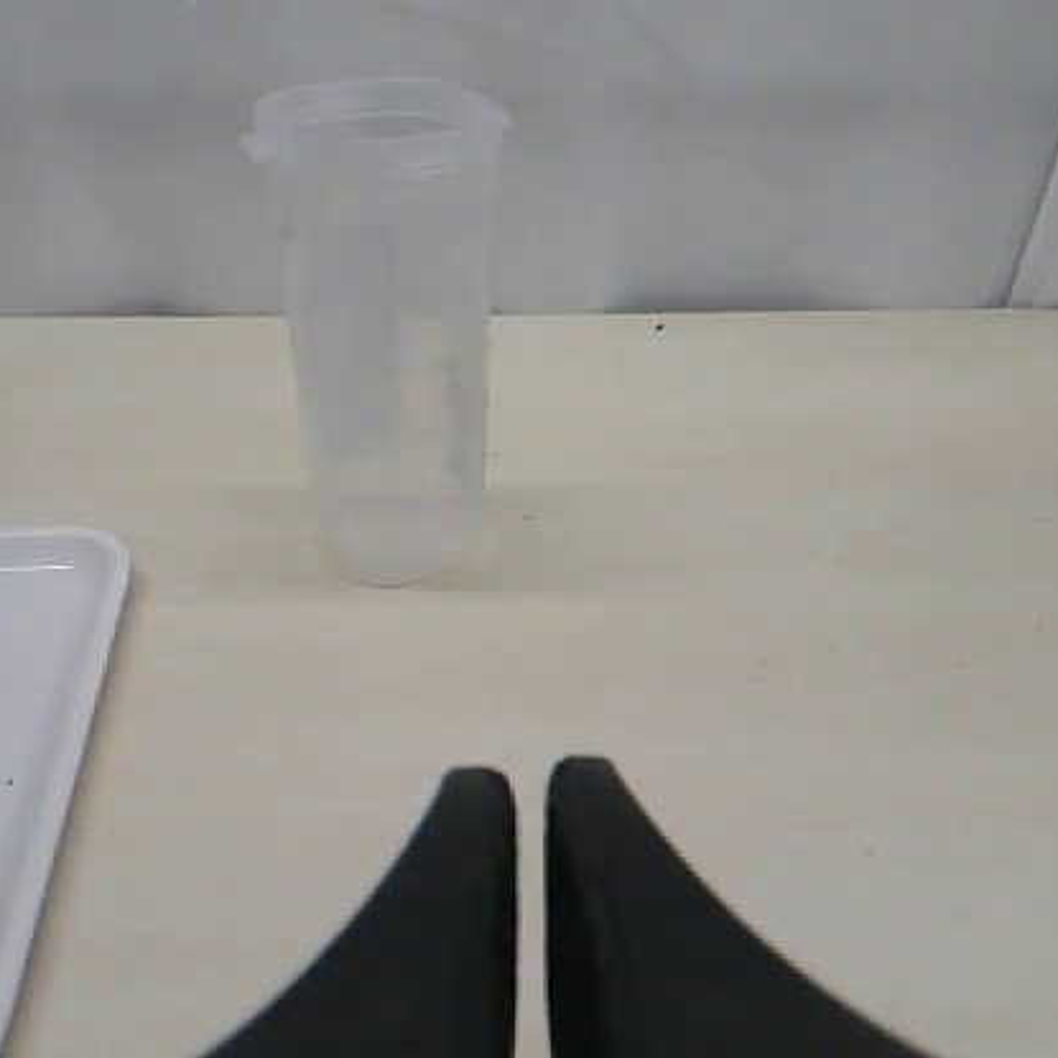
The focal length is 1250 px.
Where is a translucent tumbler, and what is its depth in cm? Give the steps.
Pixel: (391, 355)
Endpoints: (355, 576), (379, 79)
Size in pixels = sqrt((379 - 355)^2 + (576 - 79)^2) = 498 px
Actual size: about 18.6 cm
Distance from the camera = focal length * actual size / size in pixels = 1250 * 18.6 / 498 = 46.7 cm
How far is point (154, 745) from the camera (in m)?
0.422
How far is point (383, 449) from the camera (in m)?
0.464
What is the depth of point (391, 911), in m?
0.091
